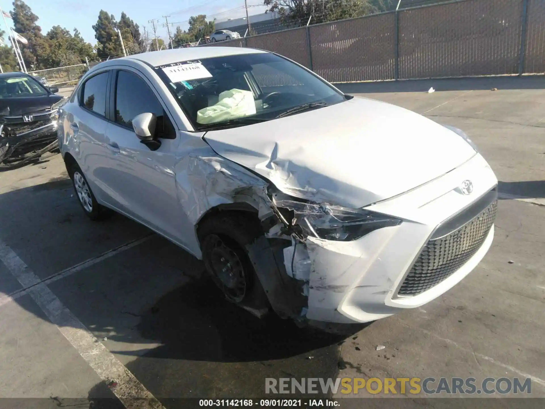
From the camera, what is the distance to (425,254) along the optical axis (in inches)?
91.7

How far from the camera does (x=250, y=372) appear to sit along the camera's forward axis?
2701 millimetres

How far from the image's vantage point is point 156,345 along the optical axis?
304cm

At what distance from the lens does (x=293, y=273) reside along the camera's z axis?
236 centimetres

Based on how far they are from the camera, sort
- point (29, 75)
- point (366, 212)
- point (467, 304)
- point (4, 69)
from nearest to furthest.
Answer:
point (366, 212) < point (467, 304) < point (29, 75) < point (4, 69)

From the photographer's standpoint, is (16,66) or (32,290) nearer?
(32,290)

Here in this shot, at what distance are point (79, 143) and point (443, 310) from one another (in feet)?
13.7

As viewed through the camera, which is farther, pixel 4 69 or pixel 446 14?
pixel 4 69

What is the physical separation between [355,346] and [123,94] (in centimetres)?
301

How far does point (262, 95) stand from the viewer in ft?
12.2

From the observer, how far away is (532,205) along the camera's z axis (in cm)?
443

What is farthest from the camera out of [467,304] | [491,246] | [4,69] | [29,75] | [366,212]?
[4,69]

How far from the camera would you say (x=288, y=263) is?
2.37m

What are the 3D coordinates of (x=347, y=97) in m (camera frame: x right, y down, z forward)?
(0.72, -1.02, 4.04)

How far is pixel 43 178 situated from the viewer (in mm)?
7820

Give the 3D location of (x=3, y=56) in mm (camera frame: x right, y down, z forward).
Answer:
(-37454, -20536, 58875)

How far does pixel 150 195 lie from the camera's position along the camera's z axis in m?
3.67

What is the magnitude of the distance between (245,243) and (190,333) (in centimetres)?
94

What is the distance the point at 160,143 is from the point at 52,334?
68.3 inches

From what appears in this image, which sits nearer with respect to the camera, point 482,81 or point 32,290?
point 32,290

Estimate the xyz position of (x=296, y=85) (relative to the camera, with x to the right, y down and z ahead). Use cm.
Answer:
(23, -113, 401)

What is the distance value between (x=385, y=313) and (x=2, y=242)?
4.75m

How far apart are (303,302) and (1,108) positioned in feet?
29.5
